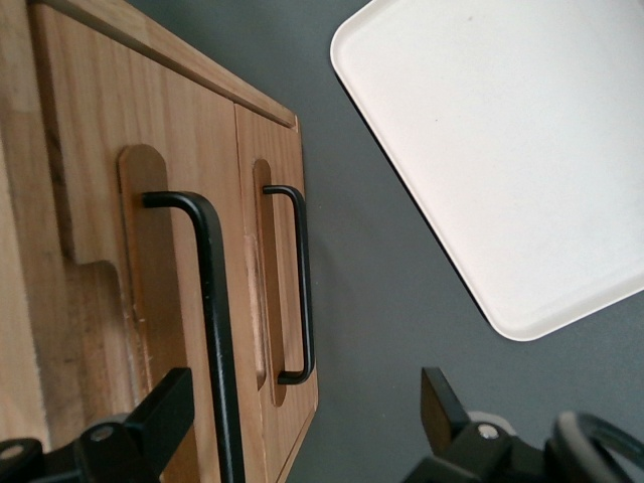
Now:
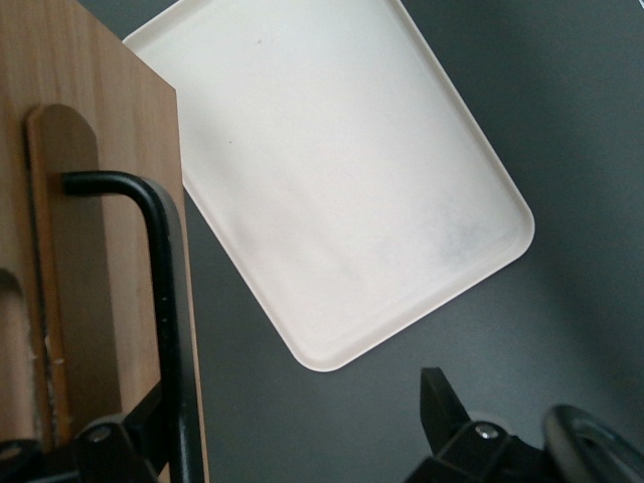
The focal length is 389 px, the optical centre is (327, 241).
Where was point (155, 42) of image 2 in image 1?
[366, 26]
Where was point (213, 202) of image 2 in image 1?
[418, 178]
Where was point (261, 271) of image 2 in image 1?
[461, 243]
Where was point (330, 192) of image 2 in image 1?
[537, 168]
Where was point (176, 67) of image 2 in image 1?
[386, 49]
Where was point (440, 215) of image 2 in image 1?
out of view
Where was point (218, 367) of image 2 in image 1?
[415, 330]
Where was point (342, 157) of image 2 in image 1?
[553, 132]
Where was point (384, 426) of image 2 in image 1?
[578, 396]
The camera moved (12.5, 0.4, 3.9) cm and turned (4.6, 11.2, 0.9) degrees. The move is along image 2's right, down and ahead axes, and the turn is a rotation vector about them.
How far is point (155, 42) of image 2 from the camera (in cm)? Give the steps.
In image 1: (366, 26)
Lens distortion: small
Corrected for the turn = (366, 26) rotated by (-4.6, -11.2, -0.9) degrees = (287, 65)
Shift in x = 287 - 155 = 132 px
Pixels from centre = 287 - 327 = -40 px
Depth = (focal length * move right - pixels from centre * move ahead) / shift = (389 * 12.5 - (-40) * 3.9) / 132 = (4862.5 - (-156)) / 132 = 5018.5 / 132 = 38.0 cm
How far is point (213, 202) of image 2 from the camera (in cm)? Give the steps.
In image 1: (418, 178)
Lens distortion: small
Corrected for the turn = (418, 178) rotated by (-4.6, -11.2, -0.9) degrees = (339, 210)
Shift in x = 339 - 213 = 126 px
Pixels from centre = 339 - 327 = 12 px
Depth = (focal length * move right - pixels from centre * move ahead) / shift = (389 * 12.5 - 12 * 3.9) / 126 = (4862.5 - 46.8) / 126 = 4815.7 / 126 = 38.2 cm
